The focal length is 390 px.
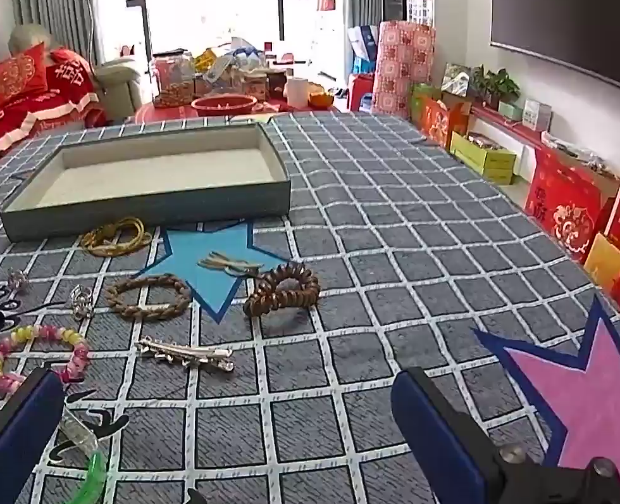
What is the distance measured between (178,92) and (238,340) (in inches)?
50.17

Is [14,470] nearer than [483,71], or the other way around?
[14,470]

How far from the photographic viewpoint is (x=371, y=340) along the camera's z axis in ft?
0.793

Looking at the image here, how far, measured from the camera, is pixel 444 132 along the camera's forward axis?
2.304 meters

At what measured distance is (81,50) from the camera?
106.53 inches

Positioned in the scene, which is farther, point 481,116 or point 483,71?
point 483,71

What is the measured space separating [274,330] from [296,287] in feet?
0.155

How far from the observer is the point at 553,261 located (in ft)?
1.099

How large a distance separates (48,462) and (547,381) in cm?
30.0

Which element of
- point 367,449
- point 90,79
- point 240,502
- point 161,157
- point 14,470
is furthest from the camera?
point 90,79

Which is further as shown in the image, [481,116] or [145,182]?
[481,116]

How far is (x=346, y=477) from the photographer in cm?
16.4

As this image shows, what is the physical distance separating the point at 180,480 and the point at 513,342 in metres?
0.228

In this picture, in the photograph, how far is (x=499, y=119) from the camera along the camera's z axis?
2020 millimetres

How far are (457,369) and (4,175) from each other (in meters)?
0.645

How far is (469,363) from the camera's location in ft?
0.750

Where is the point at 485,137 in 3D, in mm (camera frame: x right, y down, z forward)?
(1079, -667, 2099)

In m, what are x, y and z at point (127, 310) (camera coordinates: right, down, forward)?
(-0.121, 0.040, 0.239)

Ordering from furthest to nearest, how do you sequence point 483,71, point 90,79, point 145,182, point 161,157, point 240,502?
point 483,71, point 90,79, point 161,157, point 145,182, point 240,502

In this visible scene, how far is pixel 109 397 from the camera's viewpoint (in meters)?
0.183

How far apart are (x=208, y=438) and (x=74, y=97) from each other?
2360mm

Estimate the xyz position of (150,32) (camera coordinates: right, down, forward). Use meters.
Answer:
(-1.813, -2.746, 3.959)

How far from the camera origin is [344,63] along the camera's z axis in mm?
3421
